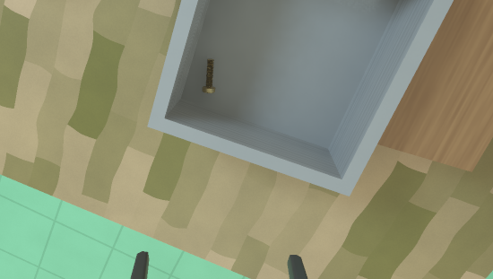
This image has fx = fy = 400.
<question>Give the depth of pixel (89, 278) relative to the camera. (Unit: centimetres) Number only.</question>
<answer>28.8</answer>
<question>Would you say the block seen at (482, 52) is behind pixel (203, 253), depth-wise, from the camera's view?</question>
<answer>No</answer>
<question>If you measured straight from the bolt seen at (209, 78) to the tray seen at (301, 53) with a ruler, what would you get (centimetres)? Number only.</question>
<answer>5.2</answer>
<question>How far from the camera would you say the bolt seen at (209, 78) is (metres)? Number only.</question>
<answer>0.229</answer>
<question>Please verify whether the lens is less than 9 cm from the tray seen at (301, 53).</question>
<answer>No</answer>
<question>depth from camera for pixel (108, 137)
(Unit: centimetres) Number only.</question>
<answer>25.1</answer>
